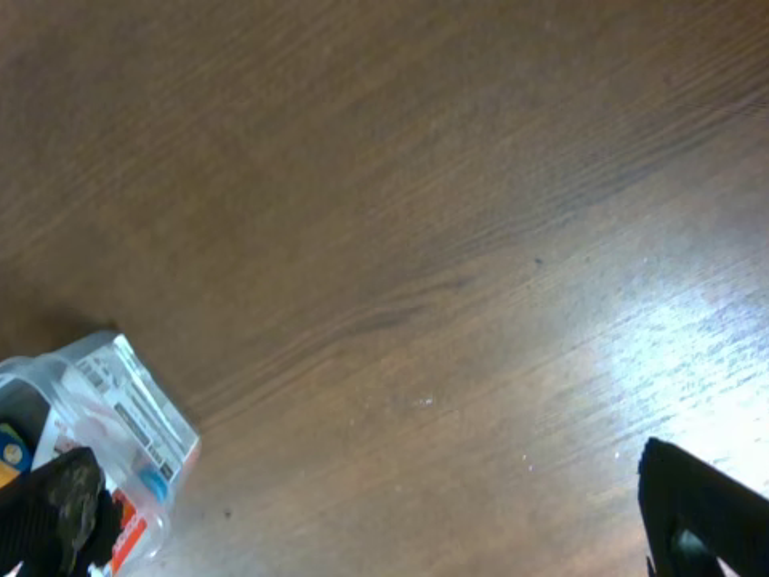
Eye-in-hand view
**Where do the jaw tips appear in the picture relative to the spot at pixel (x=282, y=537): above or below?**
Above

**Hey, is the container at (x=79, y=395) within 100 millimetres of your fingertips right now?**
No

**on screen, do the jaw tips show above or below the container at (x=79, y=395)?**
Below

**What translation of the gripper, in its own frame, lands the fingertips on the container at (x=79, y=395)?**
146 millimetres left; 96 millimetres down; 154 millimetres forward

